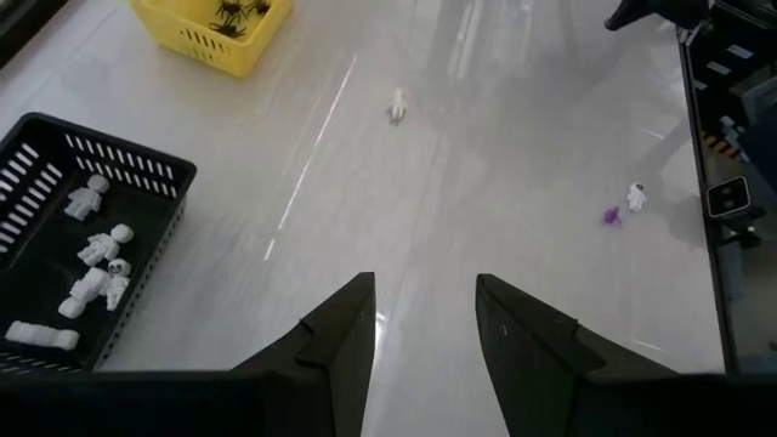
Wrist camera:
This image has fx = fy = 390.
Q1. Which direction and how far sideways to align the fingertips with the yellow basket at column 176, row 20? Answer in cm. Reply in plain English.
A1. Relative to the jaws, the side-to-side position of the yellow basket at column 176, row 20 is 19 cm left.

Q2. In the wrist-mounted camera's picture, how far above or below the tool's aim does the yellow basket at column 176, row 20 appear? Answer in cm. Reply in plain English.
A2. In the eye-in-hand camera, the up/down gap between the gripper's aim and the yellow basket at column 176, row 20 is 10 cm up.

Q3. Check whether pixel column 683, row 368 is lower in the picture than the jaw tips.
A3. Yes.

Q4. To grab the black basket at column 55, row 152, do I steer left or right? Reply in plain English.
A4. The black basket at column 55, row 152 lies to the gripper's left.

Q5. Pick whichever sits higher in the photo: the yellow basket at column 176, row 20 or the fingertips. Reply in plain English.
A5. The yellow basket at column 176, row 20 is higher in the photo.

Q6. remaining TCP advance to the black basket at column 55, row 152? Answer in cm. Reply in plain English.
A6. The remaining forward travel before the fingers are even with the black basket at column 55, row 152 is 18 cm.

